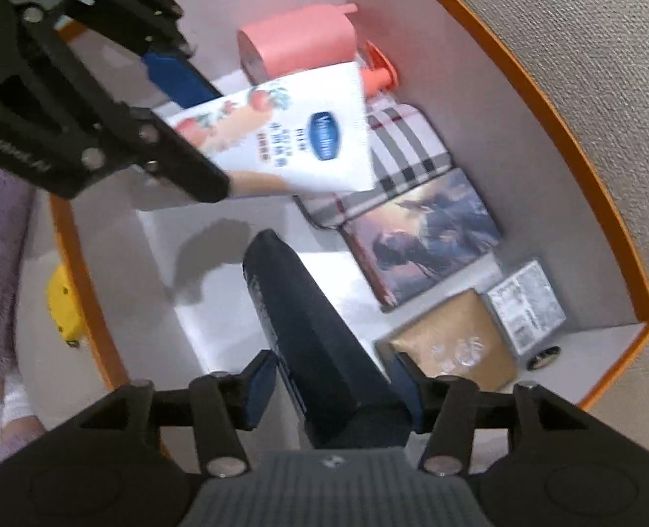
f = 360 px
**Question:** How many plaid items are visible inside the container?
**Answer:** One plaid item

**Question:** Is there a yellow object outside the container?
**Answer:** Yes, a yellow object is visible outside the container on the left.

**Question:** What is the distance between the plaid case near (x=406, y=148) and the dark picture booklet near (x=421, y=236), measured point to point, in centimeters?
**Answer:** Around 6.4 cm

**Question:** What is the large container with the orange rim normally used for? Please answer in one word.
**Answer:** Storage

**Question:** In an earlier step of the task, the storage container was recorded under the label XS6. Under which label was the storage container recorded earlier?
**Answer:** Label XS6

